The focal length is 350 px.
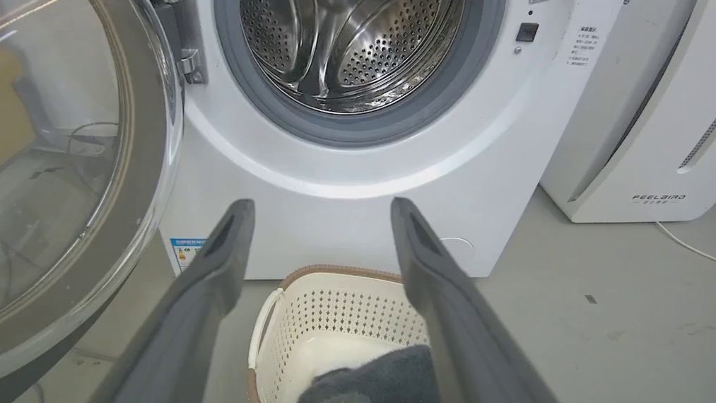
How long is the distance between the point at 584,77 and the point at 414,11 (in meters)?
0.352

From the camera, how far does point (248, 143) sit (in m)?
0.479

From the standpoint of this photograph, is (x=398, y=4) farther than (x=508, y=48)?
Yes

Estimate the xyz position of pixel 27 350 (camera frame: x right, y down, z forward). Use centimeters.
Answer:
(-22.3, 10.2, 20.9)

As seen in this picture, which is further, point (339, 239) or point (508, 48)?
point (339, 239)

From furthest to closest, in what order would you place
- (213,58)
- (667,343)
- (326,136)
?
(667,343), (326,136), (213,58)

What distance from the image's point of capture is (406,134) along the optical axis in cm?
50.0

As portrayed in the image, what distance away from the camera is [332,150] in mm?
503

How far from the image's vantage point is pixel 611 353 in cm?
63.6

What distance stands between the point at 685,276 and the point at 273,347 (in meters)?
0.900

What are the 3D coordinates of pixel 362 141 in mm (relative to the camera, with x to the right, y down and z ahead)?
(5, -87, 499)

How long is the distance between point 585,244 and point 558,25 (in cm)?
61.0

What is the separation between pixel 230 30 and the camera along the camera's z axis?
1.260 ft

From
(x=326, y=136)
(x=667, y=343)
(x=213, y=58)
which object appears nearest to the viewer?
(x=213, y=58)

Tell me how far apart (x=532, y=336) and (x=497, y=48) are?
0.503 metres

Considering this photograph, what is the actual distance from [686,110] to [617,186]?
0.200m

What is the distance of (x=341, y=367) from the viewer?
1.674ft

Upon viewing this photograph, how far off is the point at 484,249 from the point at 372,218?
230 millimetres

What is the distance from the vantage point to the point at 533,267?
78.2cm

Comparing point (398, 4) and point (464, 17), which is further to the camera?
point (398, 4)

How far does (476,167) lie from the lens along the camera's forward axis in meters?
0.526

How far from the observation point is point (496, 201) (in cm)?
57.5

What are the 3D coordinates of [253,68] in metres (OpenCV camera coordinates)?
(-0.132, -0.166, 0.416)
